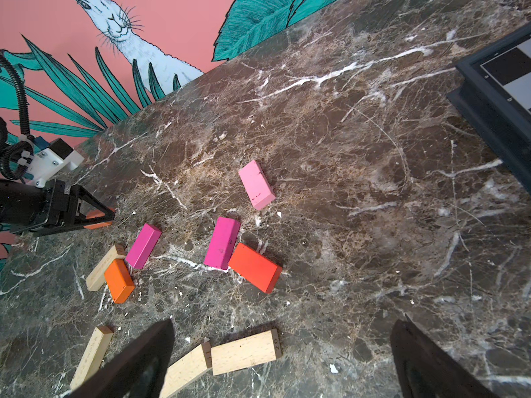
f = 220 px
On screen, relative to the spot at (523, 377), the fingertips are higher.
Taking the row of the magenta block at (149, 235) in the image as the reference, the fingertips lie below it.
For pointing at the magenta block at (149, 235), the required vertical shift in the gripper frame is down.
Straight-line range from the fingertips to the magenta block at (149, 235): 32.2cm.
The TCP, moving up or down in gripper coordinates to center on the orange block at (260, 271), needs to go 8.6cm down.
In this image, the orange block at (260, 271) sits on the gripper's left.
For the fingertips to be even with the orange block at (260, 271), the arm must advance 12.9cm.
